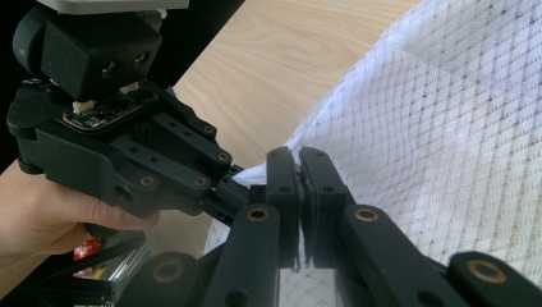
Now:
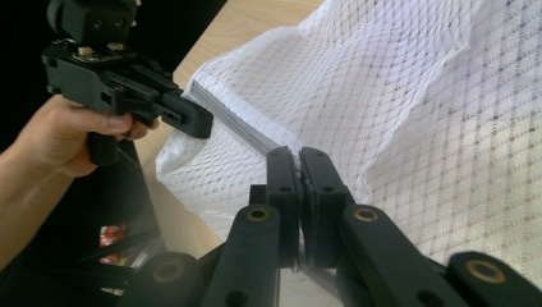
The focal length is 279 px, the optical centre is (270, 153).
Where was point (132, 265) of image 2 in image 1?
[110, 278]
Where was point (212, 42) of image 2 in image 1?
[228, 53]
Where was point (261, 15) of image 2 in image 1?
[296, 26]
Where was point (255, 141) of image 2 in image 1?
hidden
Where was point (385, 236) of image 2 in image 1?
on the gripper
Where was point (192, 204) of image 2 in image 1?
out of view
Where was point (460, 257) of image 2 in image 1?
on the gripper
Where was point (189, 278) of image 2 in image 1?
on the gripper
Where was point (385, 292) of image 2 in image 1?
on the gripper
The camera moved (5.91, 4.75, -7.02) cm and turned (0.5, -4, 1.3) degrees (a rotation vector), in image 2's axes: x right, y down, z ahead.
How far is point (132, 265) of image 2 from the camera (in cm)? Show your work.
Match in image 1: (110, 278)
Lens distortion: small
Corrected for the turn = (110, 278) rotated by (-0.5, 4, -1.3) degrees = (137, 280)
Disparity in y = 280 - 265 = 15 px
Pixels from centre = 280 - 153 = 127 px
Depth = (focal length × move down - pixels from centre × move ahead) / disparity = (279 × 4.75 - 127 × (-7.02)) / 15 = (1325.25 - (-891.54)) / 15 = 2216.79 / 15 = 147.8 cm
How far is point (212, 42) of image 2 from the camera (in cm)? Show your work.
Match in image 1: (228, 53)
Lens distortion: small
Corrected for the turn = (228, 53) rotated by (-0.5, 4, -1.3) degrees = (246, 57)
Disparity in x = 246 - 212 = 34 px
Pixels from centre = 246 - 270 = -24 px
Depth = (focal length × move right - pixels from centre × move ahead) / disparity = (279 × 5.91 - (-24) × (-7.02)) / 34 = (1648.89 - 168.48) / 34 = 1480.41 / 34 = 43.5 cm
